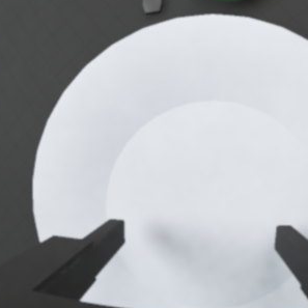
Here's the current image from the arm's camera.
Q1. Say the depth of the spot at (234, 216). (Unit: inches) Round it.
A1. 7

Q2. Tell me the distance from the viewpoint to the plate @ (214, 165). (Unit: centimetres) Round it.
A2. 18

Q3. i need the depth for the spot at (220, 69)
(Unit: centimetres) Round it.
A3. 17

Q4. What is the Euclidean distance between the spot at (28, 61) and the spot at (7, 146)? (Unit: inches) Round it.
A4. 3

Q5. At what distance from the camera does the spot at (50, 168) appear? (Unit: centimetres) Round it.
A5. 19

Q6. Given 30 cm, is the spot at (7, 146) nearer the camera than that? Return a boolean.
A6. True

